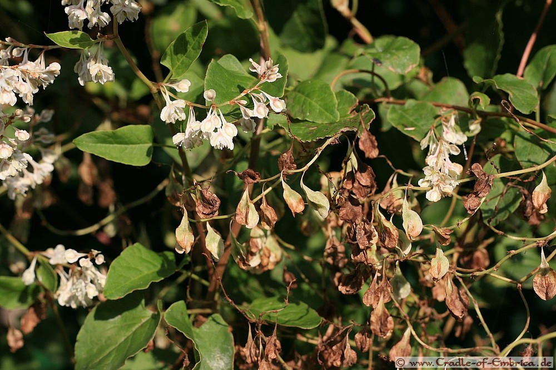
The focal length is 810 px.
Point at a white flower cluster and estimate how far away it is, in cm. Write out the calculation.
Location: (216, 115)
Endpoints: (167, 122), (281, 75)
Size in the image = √((281 − 167)² + (122 − 75)²) = 123 px
True size ≈ 2.2 cm
Distance = focal length × true size ÷ size in the image = 810 × 2.2 ÷ 123 = 14.5 cm
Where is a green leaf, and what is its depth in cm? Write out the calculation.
Location: (331, 127)
Endpoints: (276, 124), (374, 118)
Size in the image = √((374 − 276)² + (124 − 118)²) = 98 px
True size ≈ 1.8 cm
Distance = focal length × true size ÷ size in the image = 810 × 1.8 ÷ 98 = 14.9 cm
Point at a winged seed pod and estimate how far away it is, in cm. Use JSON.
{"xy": [316, 199], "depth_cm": 14.5}
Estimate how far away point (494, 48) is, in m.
0.185
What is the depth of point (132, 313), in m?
0.169
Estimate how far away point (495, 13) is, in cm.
19.3
